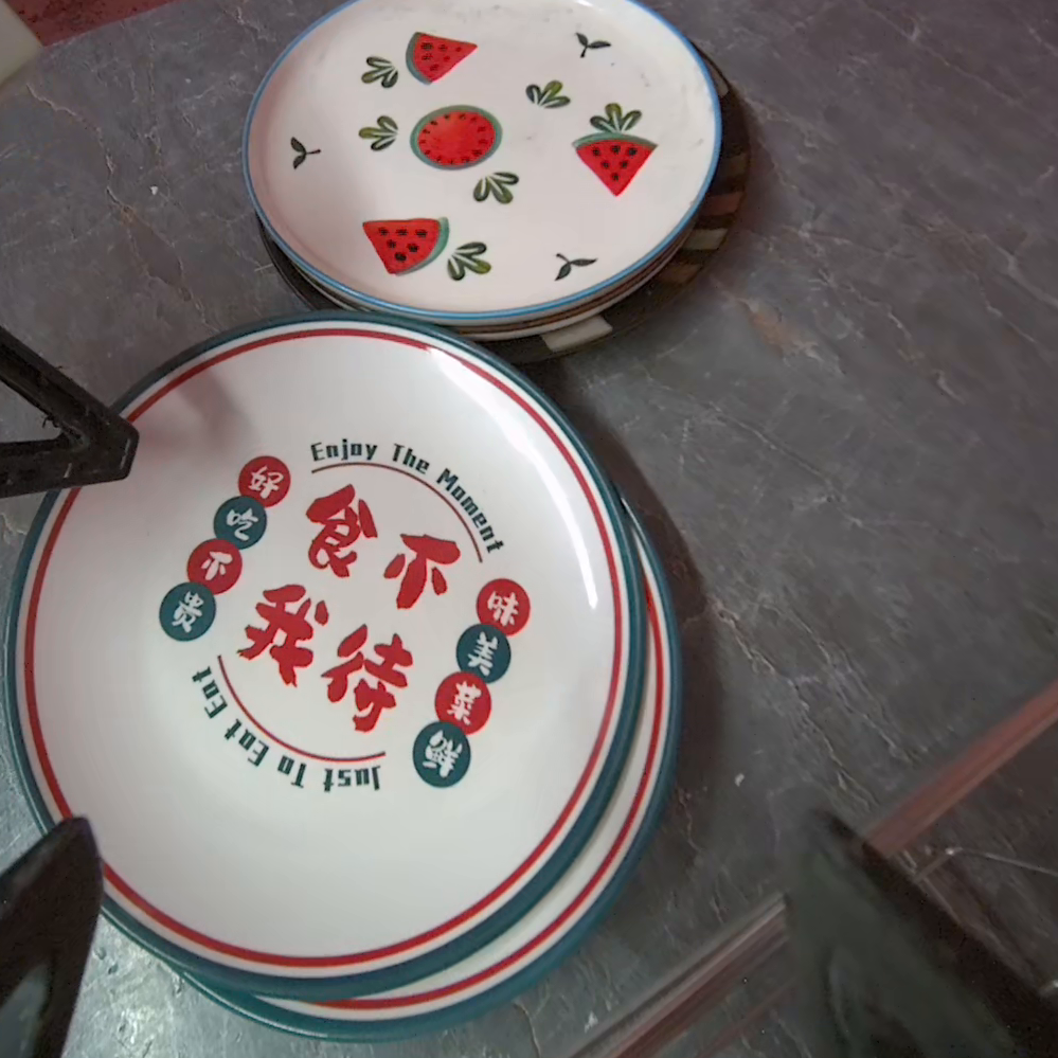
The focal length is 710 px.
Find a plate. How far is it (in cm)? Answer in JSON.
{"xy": [354, 554], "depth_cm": 25.3}
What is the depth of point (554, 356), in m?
0.276
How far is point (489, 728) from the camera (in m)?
0.229
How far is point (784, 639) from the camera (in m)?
0.245
